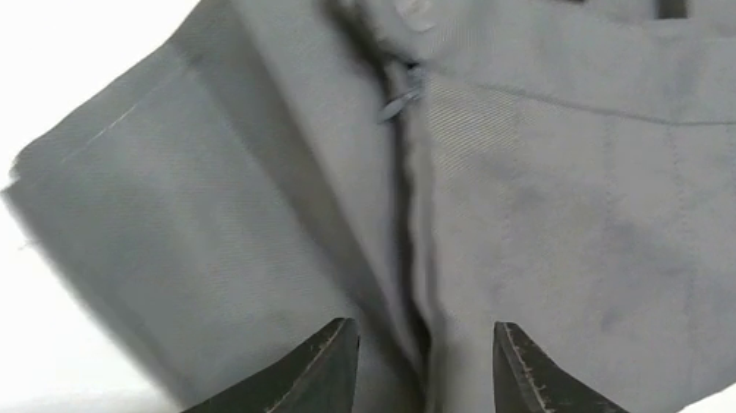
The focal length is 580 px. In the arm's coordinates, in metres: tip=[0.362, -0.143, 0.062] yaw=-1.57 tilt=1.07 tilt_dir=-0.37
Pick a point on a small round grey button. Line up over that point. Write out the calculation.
Small round grey button: pixel (415, 3)
Spot straight below the gripper: (378, 329)
Error right in the picture: about 0.003 m
Error up in the picture: about 0.096 m
Picture right, in the arm's axes = (cos(yaw), sin(yaw)) = (cos(-1.57), sin(-1.57)) = (0.001, -1.000)
Picture up, in the arm's axes = (-sin(yaw), cos(yaw)) = (1.000, 0.001)
Move = error right * picture right + error up * picture up = 0.003 * (0.001, -1.000) + 0.096 * (1.000, 0.001) = (0.096, -0.003) m
Target = tip + move = (0.362, -0.143) + (0.096, -0.003) = (0.458, -0.146) m
Length of the move = sqrt(0.096^2 + (-0.003)^2) = 0.096 m
Lined up already (within 0.02 m)? 0.096 >= 0.02, so no
